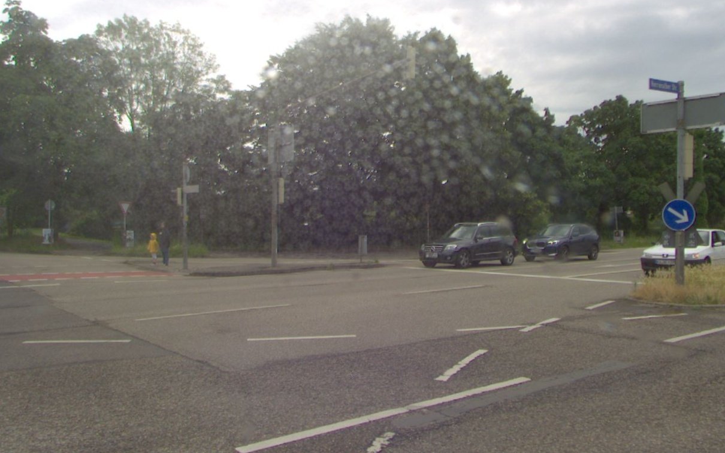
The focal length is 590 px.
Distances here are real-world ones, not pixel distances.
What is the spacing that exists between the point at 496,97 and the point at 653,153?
22130 millimetres

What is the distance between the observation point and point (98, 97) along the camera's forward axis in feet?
118

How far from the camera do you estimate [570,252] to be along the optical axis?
85.3 ft

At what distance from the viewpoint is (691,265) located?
1350 centimetres

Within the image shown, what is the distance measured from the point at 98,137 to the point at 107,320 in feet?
97.8

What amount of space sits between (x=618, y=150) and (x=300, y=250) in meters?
33.8

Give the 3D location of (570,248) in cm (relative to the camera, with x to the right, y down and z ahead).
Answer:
(905, 92, 2611)

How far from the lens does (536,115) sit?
143 feet

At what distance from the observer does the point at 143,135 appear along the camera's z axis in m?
42.2

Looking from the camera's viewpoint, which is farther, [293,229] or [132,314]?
[293,229]

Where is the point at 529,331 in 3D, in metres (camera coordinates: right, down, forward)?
(2.36, 1.42, 8.44)

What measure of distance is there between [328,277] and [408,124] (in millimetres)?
16578

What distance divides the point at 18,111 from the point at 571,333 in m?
33.9

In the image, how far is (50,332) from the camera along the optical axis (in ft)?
26.9

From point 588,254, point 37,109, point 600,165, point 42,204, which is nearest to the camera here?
point 588,254

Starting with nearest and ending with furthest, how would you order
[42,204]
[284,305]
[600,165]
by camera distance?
[284,305] < [42,204] < [600,165]

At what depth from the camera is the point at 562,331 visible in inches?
331

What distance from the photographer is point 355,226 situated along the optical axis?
38.8 m

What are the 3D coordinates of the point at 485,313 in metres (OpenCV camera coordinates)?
(2.09, 1.43, 10.14)

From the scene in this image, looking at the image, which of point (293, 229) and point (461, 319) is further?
point (293, 229)

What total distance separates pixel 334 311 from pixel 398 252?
77.7 ft

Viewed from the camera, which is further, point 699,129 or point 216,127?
point 216,127

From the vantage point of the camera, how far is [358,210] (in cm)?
3958
